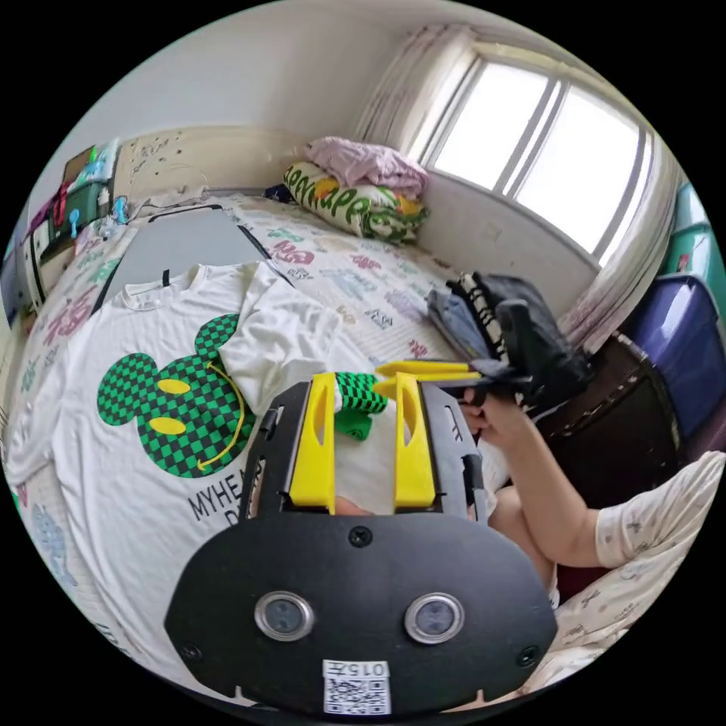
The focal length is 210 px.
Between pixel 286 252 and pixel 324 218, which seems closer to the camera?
pixel 286 252

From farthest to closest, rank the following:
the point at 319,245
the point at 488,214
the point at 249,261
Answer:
the point at 488,214, the point at 319,245, the point at 249,261

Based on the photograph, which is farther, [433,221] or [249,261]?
[433,221]

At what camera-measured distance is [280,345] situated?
1.688 feet

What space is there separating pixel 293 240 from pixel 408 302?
0.786 m

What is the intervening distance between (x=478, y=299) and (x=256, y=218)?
1651 millimetres

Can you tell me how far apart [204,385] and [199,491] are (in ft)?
0.734

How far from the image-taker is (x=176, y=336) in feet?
1.384

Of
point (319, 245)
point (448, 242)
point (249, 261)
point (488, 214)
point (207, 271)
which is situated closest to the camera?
point (207, 271)

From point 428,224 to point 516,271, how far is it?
1024 millimetres

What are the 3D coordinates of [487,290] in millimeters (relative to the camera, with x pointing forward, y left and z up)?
(728, -486, 315)

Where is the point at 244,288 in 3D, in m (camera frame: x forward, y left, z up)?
(0.617, 0.406, 0.275)

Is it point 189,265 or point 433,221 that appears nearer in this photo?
point 189,265

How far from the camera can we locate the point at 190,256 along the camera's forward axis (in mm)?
664

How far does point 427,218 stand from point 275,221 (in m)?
1.509

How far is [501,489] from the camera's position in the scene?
1.613 ft

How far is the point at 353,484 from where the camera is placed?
368mm

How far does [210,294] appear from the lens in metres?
0.549

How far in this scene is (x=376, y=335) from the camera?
2.377ft

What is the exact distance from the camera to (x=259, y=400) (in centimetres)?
41.0

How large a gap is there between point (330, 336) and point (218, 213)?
1633mm

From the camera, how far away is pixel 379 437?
0.451 metres

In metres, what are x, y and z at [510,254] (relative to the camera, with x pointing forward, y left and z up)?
(1.436, -1.279, 1.014)
